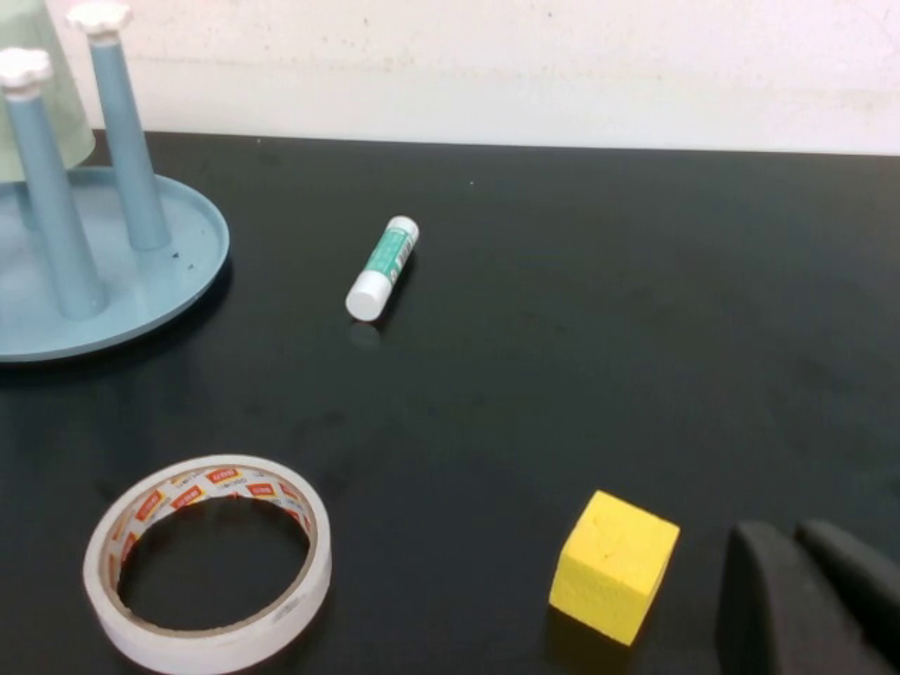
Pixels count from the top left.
> If the camera swivels sideways, in which direction, right or left, is the yellow cube at pixel column 613, row 566 lost before it is ever centred?
left
> Which half of the photo should I crop off to remove the part of the stand at pixel column 191, row 260, left or right?
left
